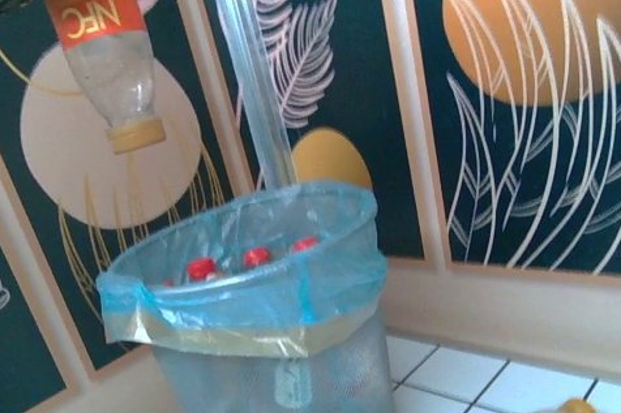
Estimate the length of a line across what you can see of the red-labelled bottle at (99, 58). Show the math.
Real size ≈ 5.5 cm
Edges: (70, 68), (149, 42)
Size in pixels = √((149 − 70)² + (68 − 42)²) = 83 px
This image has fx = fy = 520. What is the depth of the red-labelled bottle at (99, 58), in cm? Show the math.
Depth = focal length × real size ÷ size in pixels = 520 × 5.5 ÷ 83 = 34.5 cm
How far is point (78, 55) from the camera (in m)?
0.323
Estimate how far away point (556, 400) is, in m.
0.571
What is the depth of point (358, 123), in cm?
72.5
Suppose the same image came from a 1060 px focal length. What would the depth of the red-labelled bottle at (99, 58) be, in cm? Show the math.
Depth = focal length × real size ÷ size in pixels = 1060 × 5.5 ÷ 83 = 70.2 cm
